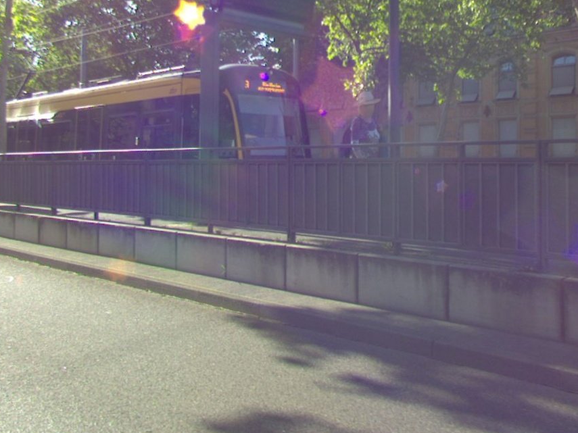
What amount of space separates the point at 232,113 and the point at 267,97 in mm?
1023

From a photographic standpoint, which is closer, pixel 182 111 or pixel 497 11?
pixel 182 111

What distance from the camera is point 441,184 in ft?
17.9

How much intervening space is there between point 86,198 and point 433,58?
84.4 ft

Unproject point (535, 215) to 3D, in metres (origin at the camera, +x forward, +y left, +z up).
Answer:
(4.81, -1.81, 0.00)

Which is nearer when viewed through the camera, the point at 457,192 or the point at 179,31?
the point at 457,192

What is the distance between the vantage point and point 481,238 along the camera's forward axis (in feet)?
17.0

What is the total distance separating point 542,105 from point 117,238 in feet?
126

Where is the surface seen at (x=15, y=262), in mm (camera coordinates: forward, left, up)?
(10598, 3926, -612)

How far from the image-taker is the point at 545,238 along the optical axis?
15.8 feet

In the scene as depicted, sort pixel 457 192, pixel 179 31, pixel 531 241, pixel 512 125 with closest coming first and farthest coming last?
pixel 531 241, pixel 457 192, pixel 512 125, pixel 179 31

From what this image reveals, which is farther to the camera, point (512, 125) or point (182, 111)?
point (512, 125)

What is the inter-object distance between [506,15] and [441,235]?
107 feet

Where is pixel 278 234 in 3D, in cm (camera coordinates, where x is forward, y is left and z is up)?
(703, 10, -18)

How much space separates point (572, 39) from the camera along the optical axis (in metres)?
40.0

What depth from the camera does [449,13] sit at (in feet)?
69.7

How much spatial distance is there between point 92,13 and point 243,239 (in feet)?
161

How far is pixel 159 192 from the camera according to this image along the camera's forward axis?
28.8 ft

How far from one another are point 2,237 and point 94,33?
50232mm

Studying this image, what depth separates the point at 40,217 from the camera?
12.5 metres

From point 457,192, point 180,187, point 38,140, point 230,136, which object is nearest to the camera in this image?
point 457,192

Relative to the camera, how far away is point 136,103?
1682 centimetres

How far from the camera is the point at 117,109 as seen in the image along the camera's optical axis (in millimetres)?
17535
